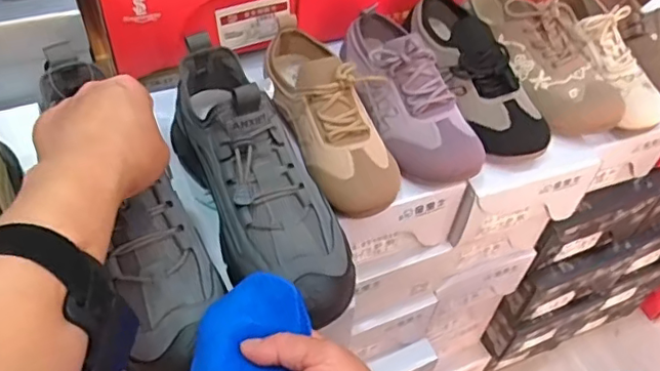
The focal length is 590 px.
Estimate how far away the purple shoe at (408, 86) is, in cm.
59.6
